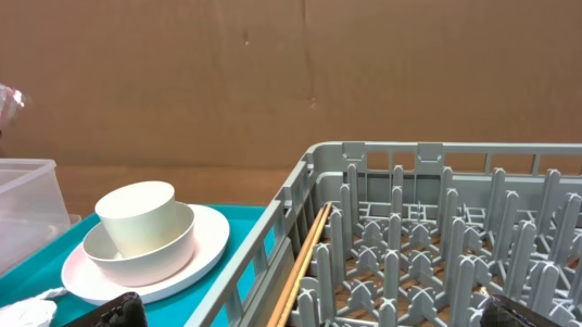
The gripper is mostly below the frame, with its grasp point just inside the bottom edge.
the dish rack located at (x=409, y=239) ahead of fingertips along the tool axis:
26.2 cm
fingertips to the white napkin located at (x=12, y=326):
36.4 cm
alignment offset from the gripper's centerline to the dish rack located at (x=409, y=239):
10.8 cm right, 15.0 cm down
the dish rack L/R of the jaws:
Right
